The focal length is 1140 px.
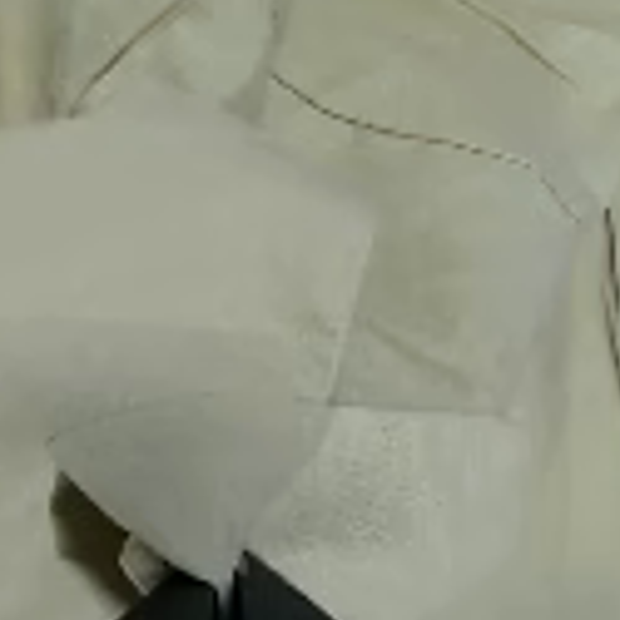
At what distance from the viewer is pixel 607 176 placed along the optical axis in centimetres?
35.6

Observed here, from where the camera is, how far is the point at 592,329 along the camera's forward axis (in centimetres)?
36.5

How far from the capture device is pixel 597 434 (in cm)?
37.5

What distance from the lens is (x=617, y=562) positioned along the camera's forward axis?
39.0cm
